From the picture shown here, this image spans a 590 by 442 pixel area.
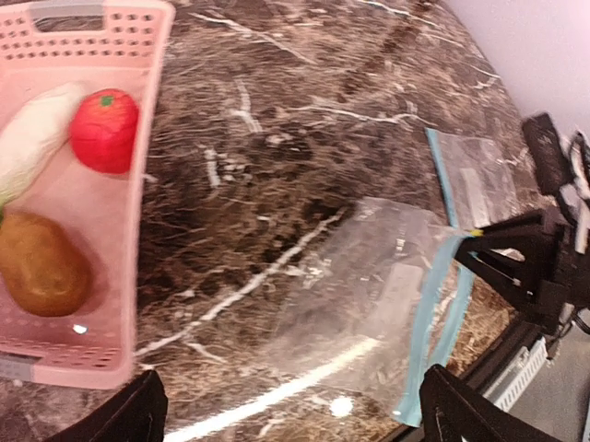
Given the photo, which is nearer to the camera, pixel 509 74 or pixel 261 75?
pixel 261 75

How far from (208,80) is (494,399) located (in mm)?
541

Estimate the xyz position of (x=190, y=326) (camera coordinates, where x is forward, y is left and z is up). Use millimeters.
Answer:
(240, 79, -85)

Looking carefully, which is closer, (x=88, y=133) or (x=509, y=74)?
(x=88, y=133)

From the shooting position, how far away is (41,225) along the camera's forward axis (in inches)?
7.03

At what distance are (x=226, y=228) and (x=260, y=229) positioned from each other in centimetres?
3.1

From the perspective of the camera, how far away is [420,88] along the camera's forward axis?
42.1 centimetres

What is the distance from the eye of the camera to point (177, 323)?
0.237m

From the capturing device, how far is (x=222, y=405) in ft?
0.755

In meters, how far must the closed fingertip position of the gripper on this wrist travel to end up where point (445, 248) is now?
0.161

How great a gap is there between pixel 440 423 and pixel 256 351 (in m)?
0.197

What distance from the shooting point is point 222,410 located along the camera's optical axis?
0.229m

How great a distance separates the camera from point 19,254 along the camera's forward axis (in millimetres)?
160

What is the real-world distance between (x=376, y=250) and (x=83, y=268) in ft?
0.870

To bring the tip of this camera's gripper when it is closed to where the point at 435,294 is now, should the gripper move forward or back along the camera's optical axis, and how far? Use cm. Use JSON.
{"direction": "forward", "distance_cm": 8.4}

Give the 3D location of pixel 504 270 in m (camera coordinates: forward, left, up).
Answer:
(0.219, -0.182, -0.040)

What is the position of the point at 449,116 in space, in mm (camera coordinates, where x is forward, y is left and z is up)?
(428, -252, 164)

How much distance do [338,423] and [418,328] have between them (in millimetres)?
155

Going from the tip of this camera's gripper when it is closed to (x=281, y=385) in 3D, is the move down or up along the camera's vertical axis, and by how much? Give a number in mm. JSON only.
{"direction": "down", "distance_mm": 88}

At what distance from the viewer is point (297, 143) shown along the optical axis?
12.51 inches

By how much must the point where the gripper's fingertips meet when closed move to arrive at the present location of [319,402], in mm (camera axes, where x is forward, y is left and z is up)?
(164, -27, -112)

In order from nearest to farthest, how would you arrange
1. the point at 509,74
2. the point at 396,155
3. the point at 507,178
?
the point at 396,155, the point at 507,178, the point at 509,74

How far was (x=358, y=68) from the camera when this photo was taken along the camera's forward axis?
38.3 cm

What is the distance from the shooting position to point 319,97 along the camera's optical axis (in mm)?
345

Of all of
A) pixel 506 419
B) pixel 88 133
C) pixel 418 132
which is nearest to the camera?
pixel 506 419

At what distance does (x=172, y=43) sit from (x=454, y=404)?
0.383 m

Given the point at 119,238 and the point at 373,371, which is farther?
the point at 373,371
